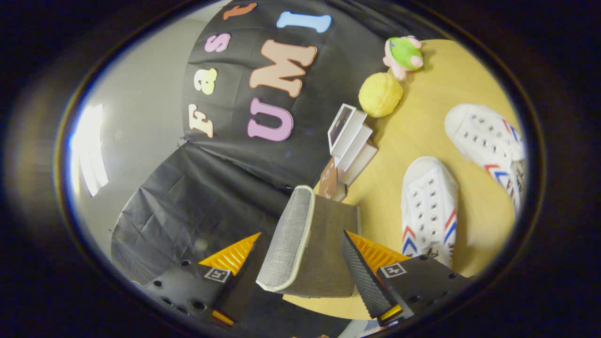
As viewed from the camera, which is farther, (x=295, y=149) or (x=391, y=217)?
(x=295, y=149)

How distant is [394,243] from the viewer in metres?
0.218

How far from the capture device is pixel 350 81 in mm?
685

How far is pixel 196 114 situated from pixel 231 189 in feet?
2.909

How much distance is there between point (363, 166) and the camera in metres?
0.479

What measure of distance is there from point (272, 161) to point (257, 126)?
34.8 cm

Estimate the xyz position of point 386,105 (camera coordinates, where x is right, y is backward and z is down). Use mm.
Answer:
(236, -358, -229)

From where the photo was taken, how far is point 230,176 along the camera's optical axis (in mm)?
1186

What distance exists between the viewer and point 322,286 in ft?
0.654

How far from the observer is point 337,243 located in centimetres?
28.1

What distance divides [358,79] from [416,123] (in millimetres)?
607

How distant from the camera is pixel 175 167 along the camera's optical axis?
1040 mm

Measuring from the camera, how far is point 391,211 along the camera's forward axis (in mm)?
274

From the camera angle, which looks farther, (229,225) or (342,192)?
(229,225)

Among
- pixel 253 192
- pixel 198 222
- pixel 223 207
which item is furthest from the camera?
pixel 253 192

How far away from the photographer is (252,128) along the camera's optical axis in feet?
3.493

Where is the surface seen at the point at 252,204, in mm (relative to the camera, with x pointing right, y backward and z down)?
(-385, -1074, 250)

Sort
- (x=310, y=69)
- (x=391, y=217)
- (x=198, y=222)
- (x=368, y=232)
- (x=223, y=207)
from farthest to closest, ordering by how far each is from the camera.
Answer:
(x=223, y=207)
(x=198, y=222)
(x=310, y=69)
(x=368, y=232)
(x=391, y=217)

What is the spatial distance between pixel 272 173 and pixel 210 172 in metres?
0.554

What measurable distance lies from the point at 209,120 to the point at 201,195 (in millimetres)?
739

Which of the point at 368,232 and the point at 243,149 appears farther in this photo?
the point at 243,149

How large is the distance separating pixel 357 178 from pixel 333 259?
331 mm

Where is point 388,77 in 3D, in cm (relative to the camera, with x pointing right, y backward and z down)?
(24.7, -31.5, -33.0)
